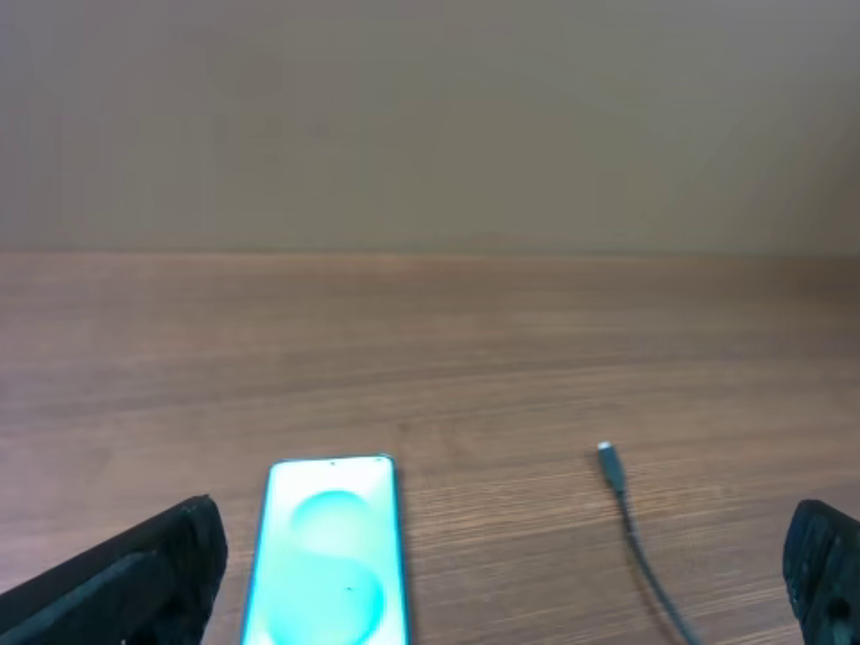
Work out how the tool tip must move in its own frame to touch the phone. 3.4 inches to the left, 6.0 inches down, 4.5 inches forward
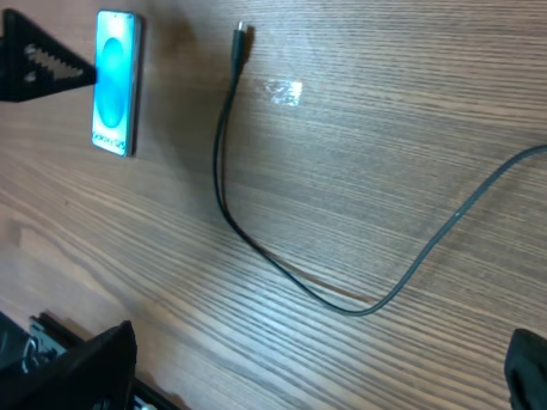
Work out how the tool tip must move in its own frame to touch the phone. 8.2 inches to the left, 3.0 inches up, 14.0 inches forward
